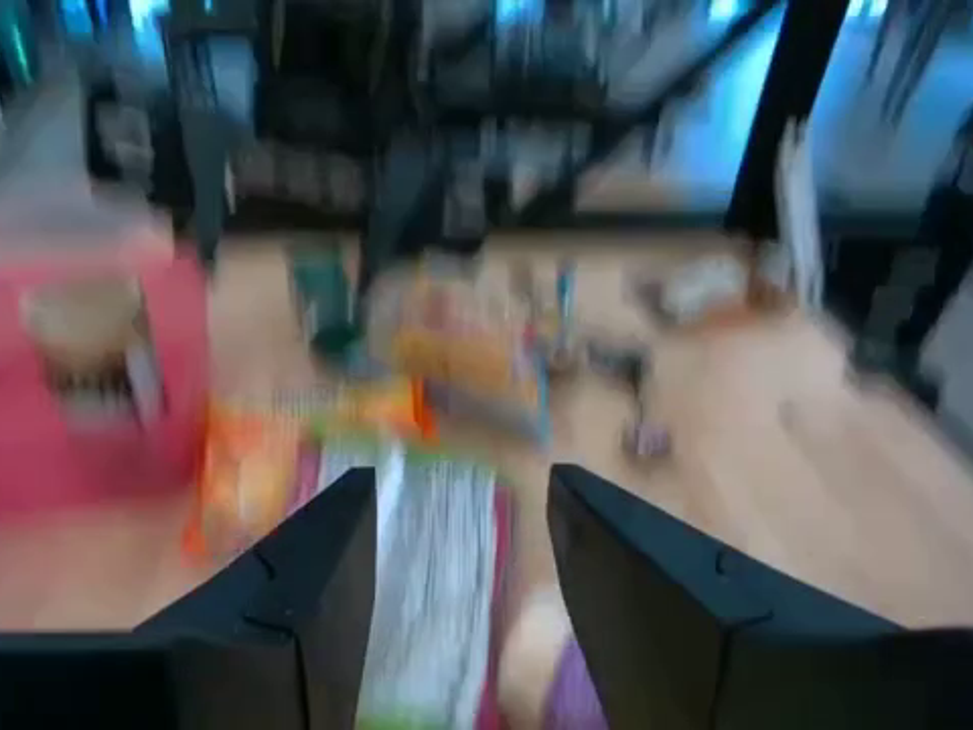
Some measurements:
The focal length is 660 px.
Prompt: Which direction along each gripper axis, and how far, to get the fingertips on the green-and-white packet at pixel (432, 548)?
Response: right 5 mm, then down 117 mm, then forward 149 mm

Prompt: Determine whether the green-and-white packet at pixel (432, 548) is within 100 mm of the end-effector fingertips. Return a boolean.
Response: false

